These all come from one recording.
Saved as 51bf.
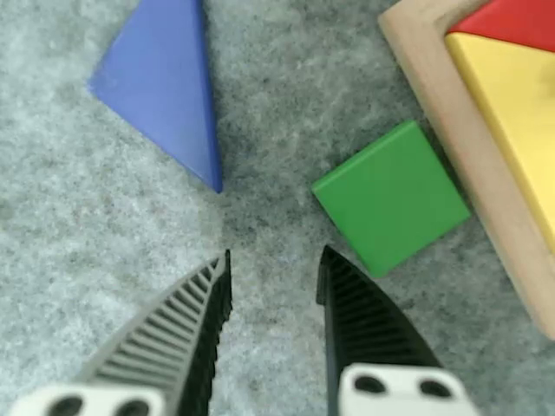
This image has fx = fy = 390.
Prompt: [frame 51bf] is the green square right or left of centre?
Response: right

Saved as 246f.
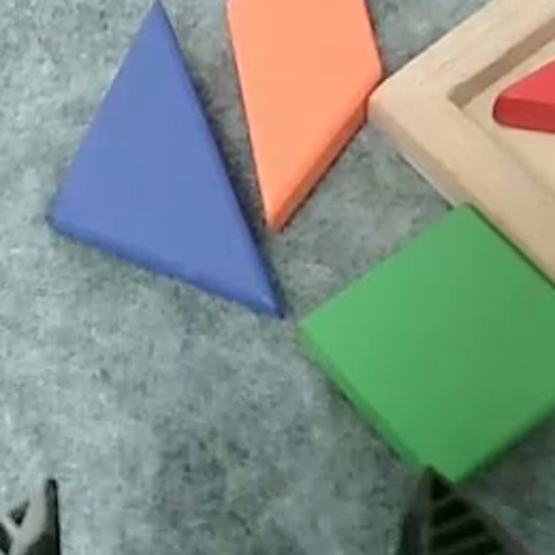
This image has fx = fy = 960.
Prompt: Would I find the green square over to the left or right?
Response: right

